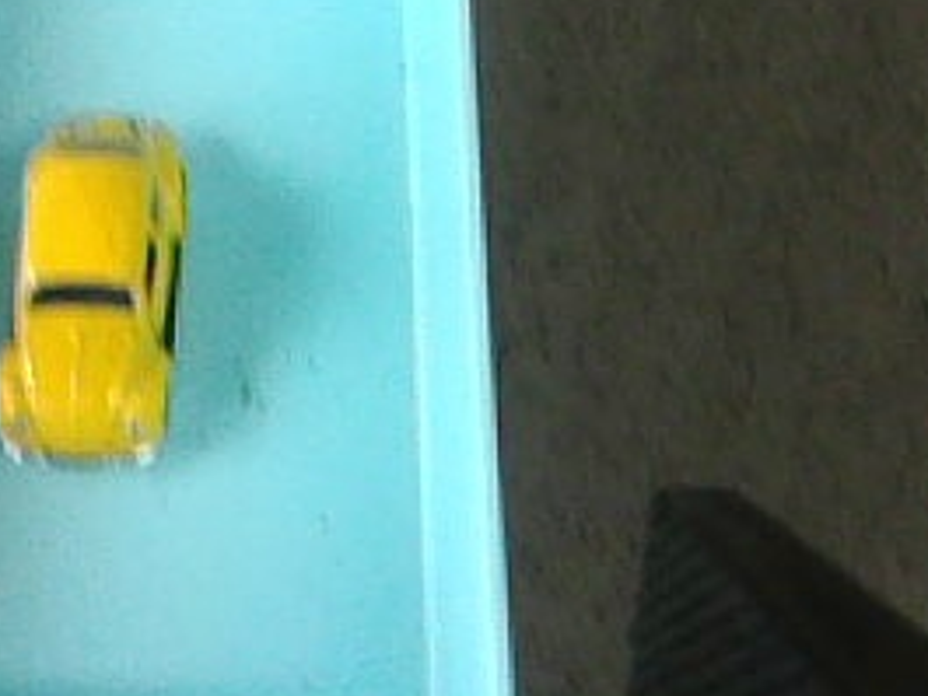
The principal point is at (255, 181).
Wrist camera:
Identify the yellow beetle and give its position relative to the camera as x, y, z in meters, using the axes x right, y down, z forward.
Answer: (-0.044, 0.050, 0.451)
